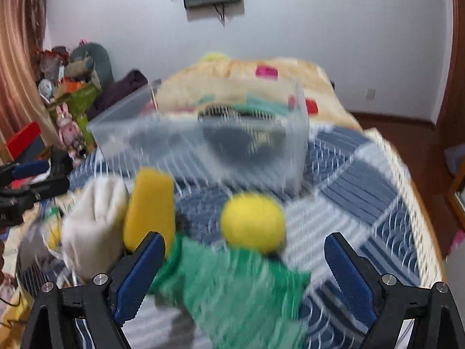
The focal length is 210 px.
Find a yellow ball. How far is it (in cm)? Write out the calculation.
Position in the image: (253, 221)
Edge pixels: (221, 213), (285, 230)
Span in pixels = √((285 − 221)² + (230 − 213)²) = 66 px
True span ≈ 4.6 cm
Depth = focal length × true span / span in pixels = 210 × 4.6 / 66 = 14.6 cm
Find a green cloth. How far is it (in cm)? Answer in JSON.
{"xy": [239, 299], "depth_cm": 10.3}
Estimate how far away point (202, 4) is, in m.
1.049
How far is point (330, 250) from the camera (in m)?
0.098
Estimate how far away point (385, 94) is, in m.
1.431
